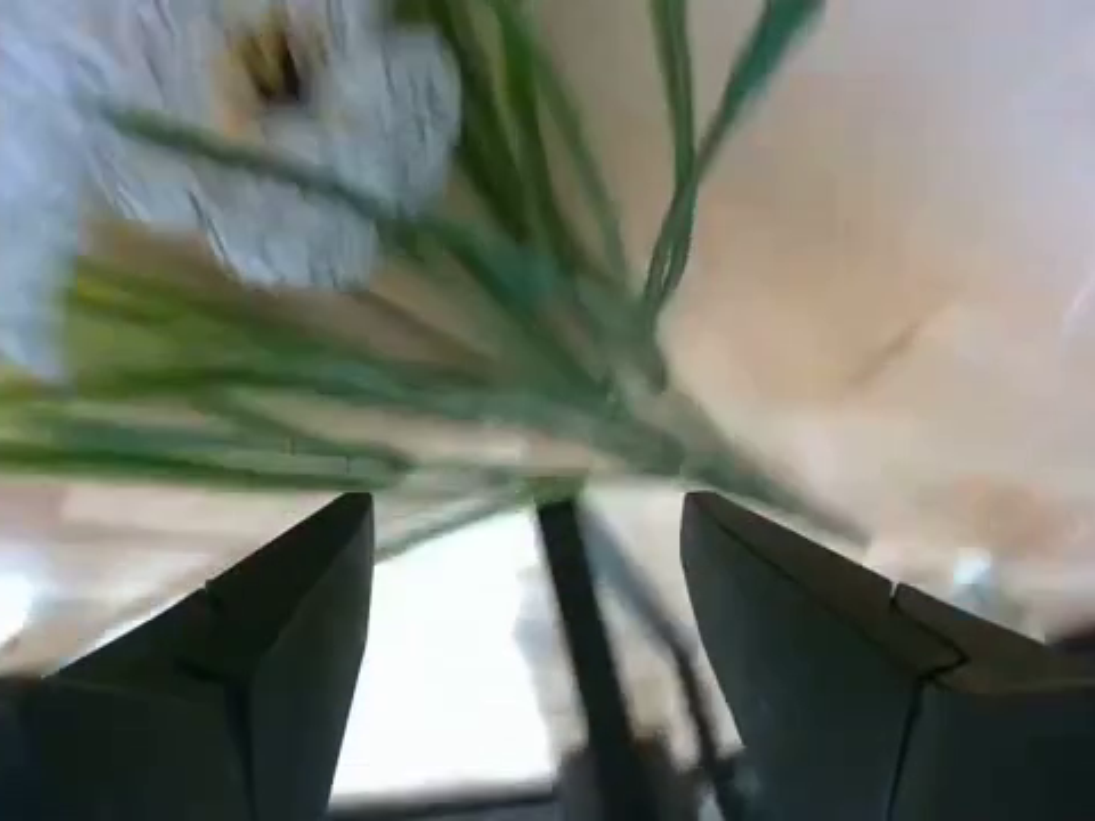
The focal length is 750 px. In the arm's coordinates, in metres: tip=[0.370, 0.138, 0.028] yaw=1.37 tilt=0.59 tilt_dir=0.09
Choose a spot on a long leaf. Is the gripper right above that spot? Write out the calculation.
Long leaf: at (769, 49)
Going straight down, the gripper lands at: (492, 331)
Offset right in the picture ≈ 0.036 m
Offset up in the picture ≈ 0.049 m
Picture right, in the arm's axes = (cos(yaw), sin(yaw)) = (cos(1.37), sin(1.37)) = (0.199, 0.980)
Picture up, in the arm's axes = (-sin(yaw), cos(yaw)) = (-0.980, 0.199)
Move = offset right * picture right + offset up * picture up = 0.036 * (0.199, 0.980) + 0.049 * (-0.980, 0.199) = (-0.041, 0.045) m
Target = tip + move = (0.370, 0.138) + (-0.041, 0.045) = (0.329, 0.183) m
Distance to move = sqrt((-0.041)^2 + 0.045^2) = 0.061 m
Lined up (within 0.02 m)? 0.061 >= 0.02, so no
